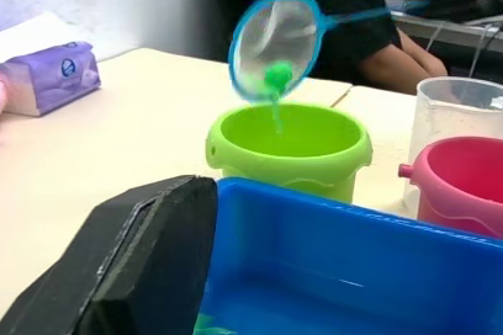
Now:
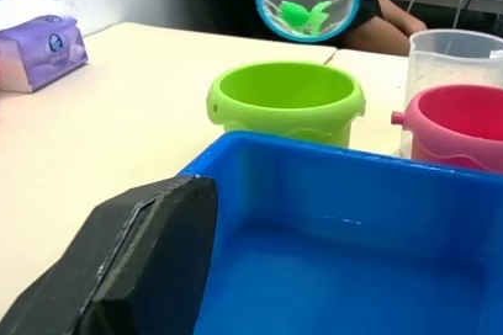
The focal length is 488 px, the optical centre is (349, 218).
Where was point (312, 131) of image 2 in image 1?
[313, 181]
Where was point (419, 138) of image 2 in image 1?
[426, 196]
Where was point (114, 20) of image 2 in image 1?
[132, 45]
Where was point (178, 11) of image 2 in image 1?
[197, 39]
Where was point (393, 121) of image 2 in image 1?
[401, 173]
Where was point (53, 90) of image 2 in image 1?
[61, 114]
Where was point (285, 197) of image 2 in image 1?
[280, 250]
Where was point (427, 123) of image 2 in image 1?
[435, 180]
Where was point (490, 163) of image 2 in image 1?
[501, 228]
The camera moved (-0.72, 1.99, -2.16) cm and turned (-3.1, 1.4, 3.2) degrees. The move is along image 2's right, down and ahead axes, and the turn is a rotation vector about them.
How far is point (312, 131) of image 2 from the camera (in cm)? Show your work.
Same point in image 1: (313, 181)
Lens distortion: small
Without the rotation = (313, 181) rotated by (3.1, -1.4, -3.2) degrees = (298, 157)
Disparity in y = 157 - 131 = 26 px
Pixels from centre = 157 - 218 = -61 px
Depth = (focal length × move down - pixels from centre × move ahead) / disparity = (488 × 1.99 - (-61) × (-2.16)) / 26 = (971.12 - 131.76) / 26 = 839.36 / 26 = 32.3 cm
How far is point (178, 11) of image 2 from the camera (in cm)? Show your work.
Same point in image 1: (197, 39)
Lens distortion: small
Without the rotation = (197, 39) rotated by (3.1, -1.4, -3.2) degrees = (170, 16)
Disparity in x = 170 - 178 = -8 px, too small to triangulate
Depth by eye ≈ 95.0 cm
